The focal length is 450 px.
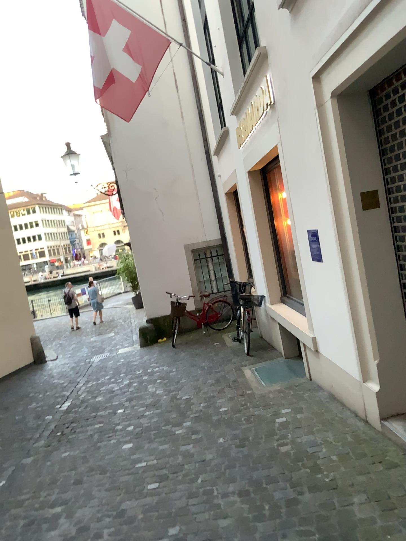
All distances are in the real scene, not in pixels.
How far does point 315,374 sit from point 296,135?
2389mm

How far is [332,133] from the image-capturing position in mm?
3098

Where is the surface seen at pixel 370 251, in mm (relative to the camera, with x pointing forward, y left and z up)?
(3111, -1156, 90)

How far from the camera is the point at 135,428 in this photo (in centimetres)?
455

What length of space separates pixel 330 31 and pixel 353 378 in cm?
247

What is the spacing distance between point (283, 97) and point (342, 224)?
1371 mm

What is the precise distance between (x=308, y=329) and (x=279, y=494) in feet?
6.87

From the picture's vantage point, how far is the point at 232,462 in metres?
3.26

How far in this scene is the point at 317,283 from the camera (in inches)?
159

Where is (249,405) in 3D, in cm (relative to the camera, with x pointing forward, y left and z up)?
(446, -47, -139)

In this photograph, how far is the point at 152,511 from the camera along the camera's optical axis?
113 inches

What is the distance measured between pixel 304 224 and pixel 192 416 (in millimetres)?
2203

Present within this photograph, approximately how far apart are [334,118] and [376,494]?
2.33 meters

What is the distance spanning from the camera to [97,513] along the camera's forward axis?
3014 millimetres

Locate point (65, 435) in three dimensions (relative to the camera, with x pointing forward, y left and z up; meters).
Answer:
(4.83, 1.46, -1.82)

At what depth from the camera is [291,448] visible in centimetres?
328

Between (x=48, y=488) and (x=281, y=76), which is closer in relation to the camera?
(x=48, y=488)

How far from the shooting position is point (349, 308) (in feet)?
10.9

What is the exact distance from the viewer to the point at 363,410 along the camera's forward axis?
133 inches
